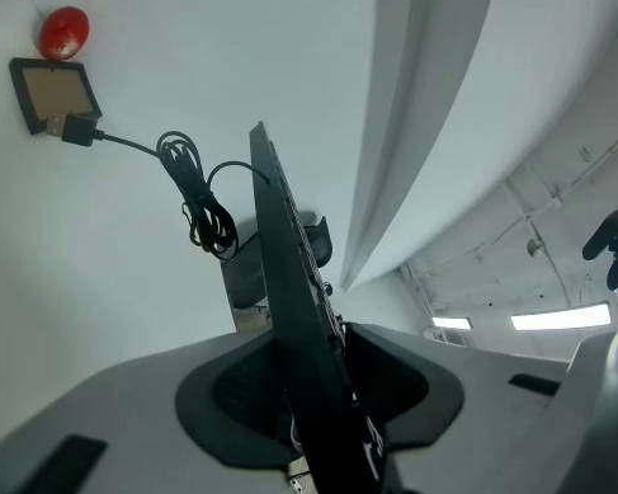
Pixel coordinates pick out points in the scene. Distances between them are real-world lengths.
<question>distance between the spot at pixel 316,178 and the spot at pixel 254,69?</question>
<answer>They're about 370 millimeters apart.</answer>
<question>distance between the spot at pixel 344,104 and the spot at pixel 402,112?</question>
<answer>They're about 177 millimeters apart.</answer>
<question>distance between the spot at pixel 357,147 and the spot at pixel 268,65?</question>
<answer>They're about 333 millimeters apart.</answer>
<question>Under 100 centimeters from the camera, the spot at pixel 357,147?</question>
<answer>Yep.</answer>
